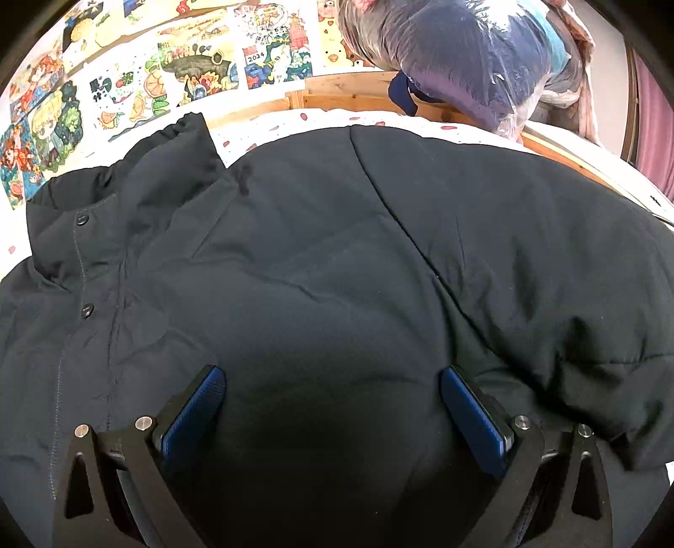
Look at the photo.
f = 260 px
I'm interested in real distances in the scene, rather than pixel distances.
Pixel (320, 405) lies at a distance from pixel (434, 315) of about 61mm.
The range from the camera to pixel (418, 365) is 99mm.
Relative to the camera, pixel (383, 455) sits at a depth of 83mm.
The estimated depth of pixel (473, 367) from the camera is 96mm.
Looking at pixel (226, 140) and pixel (434, 315), what sits nearer the lens is pixel (434, 315).
